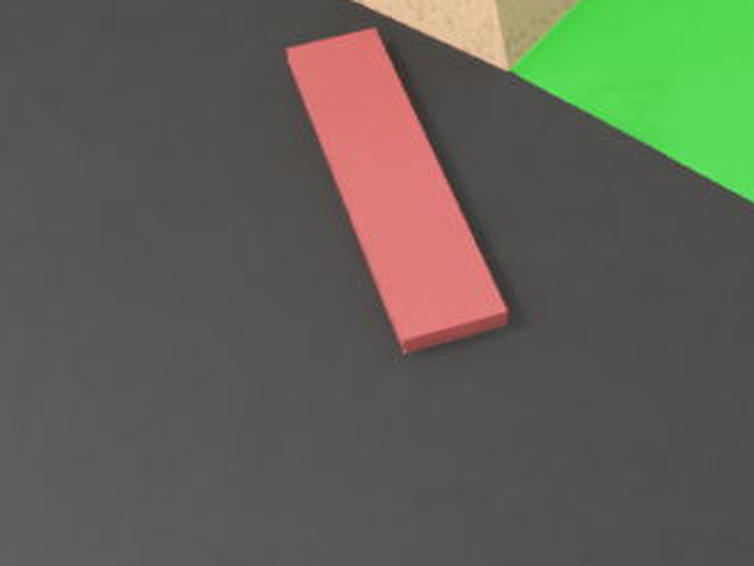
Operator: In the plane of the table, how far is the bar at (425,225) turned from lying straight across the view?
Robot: 73 deg
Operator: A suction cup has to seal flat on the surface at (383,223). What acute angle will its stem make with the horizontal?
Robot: 90 deg
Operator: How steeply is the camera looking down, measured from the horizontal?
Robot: 50 deg
